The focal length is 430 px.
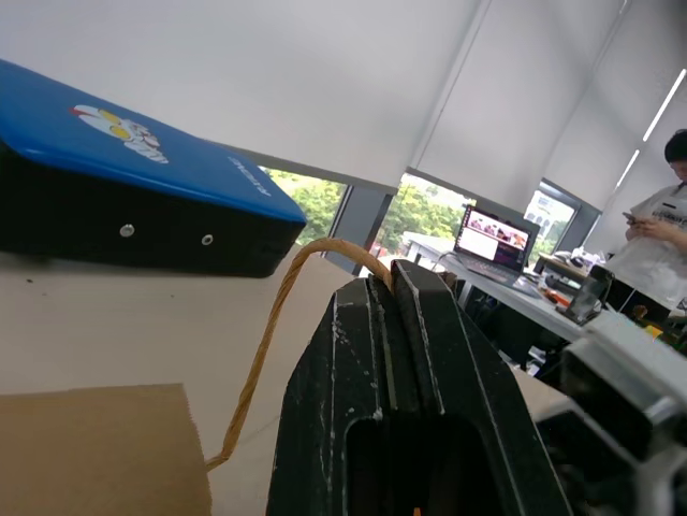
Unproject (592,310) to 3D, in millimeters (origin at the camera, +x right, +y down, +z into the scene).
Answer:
(769, 163, 1313)

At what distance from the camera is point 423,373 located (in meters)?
0.061

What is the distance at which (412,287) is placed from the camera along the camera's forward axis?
0.076 metres

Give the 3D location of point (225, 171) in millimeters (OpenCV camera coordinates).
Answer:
(-144, -105, 510)

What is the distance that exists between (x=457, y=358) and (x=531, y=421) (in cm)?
1.3

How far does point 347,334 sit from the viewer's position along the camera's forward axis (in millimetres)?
66

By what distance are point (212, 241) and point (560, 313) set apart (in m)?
1.181

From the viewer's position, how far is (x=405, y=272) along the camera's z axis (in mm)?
82

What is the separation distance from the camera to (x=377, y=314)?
0.241 feet

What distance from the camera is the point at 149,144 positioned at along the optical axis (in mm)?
435

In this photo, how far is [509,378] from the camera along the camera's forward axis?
0.062 meters

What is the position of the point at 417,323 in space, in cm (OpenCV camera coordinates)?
(1.2, 1.0, 6.8)

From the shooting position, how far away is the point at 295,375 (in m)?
0.066

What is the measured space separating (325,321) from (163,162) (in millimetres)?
402

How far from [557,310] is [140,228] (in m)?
1.260

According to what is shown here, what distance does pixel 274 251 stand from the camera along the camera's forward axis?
20.86 inches
